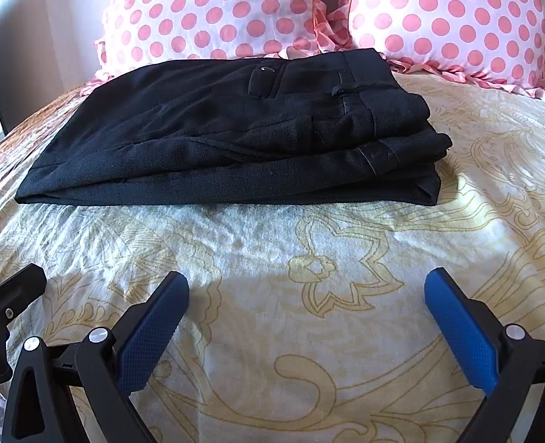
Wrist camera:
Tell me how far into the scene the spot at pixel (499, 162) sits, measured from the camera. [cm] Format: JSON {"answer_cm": 16.0}
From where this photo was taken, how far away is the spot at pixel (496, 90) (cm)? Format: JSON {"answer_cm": 29.0}
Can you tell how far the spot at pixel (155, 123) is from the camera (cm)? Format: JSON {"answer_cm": 19.0}
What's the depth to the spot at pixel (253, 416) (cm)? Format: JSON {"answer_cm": 7.9}
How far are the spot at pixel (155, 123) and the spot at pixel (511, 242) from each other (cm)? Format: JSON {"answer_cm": 23.6}
